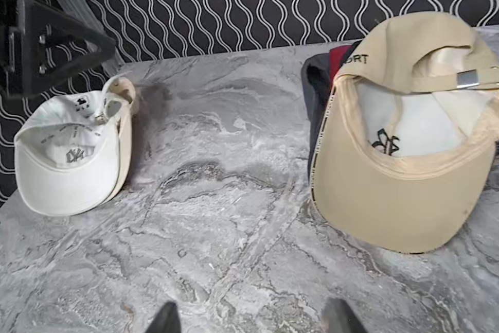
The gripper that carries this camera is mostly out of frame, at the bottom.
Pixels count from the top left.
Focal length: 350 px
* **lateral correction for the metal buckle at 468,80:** Right
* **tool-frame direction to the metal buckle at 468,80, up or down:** Down
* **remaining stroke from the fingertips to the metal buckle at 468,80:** 12 in
